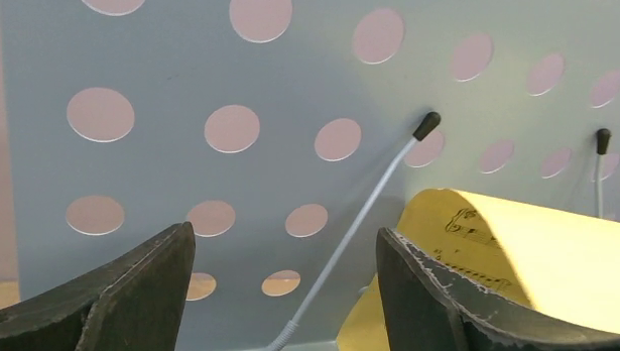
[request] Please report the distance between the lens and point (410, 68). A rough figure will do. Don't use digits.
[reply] One hundred sixty-two millimetres.
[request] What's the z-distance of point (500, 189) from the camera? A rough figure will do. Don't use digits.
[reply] Two hundred twenty-seven millimetres.
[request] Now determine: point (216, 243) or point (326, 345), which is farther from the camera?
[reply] Point (326, 345).
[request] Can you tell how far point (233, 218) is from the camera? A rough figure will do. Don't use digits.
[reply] One hundred eighty-two millimetres.
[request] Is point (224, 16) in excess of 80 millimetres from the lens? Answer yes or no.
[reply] Yes.
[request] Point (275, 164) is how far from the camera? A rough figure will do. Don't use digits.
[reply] One hundred seventy-one millimetres.
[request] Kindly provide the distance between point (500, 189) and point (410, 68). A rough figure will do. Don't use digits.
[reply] One hundred one millimetres.
